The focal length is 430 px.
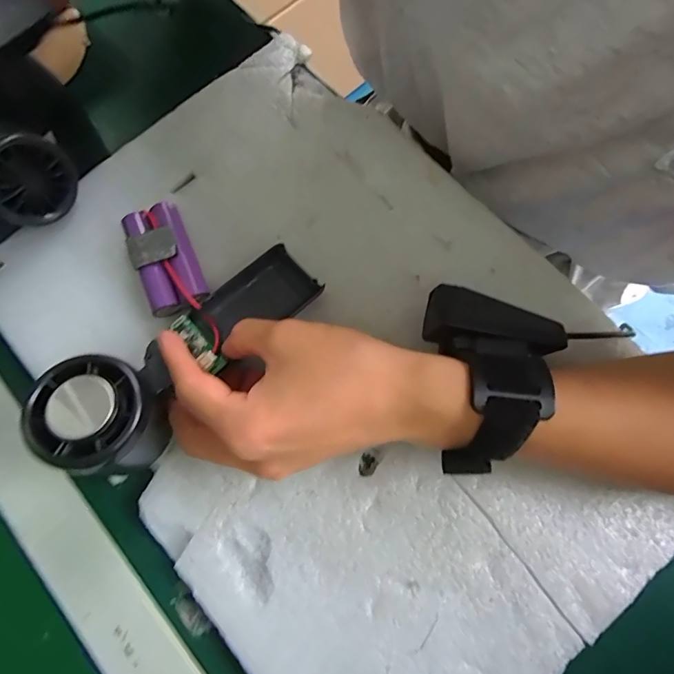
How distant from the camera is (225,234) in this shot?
28.2cm

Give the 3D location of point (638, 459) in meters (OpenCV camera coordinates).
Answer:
(0.139, 0.057, 0.198)

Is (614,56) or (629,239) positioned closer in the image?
(614,56)

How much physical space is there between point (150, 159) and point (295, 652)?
0.313 meters

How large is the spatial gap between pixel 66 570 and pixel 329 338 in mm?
210

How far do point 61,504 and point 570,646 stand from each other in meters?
0.298

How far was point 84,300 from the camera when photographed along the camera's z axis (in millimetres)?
272

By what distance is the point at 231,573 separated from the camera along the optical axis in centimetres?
23.4

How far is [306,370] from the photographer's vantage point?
19.1cm

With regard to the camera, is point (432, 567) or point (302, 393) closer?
point (302, 393)

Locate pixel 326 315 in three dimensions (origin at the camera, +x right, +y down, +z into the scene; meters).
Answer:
(-0.007, -0.013, 0.270)

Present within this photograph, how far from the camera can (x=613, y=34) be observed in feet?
0.536

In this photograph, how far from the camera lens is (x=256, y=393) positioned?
19.2cm

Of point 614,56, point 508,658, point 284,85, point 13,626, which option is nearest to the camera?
point 614,56

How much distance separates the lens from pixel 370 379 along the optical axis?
189mm

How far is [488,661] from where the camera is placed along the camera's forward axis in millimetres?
216

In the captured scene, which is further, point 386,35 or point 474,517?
point 386,35

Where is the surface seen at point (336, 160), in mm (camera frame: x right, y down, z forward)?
(0, -119, 288)

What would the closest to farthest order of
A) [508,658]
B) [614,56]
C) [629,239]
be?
[614,56] → [508,658] → [629,239]

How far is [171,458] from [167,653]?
0.339 feet

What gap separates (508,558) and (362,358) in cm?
13.9

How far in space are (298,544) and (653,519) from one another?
7.55 inches

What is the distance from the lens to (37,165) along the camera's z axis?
0.842ft
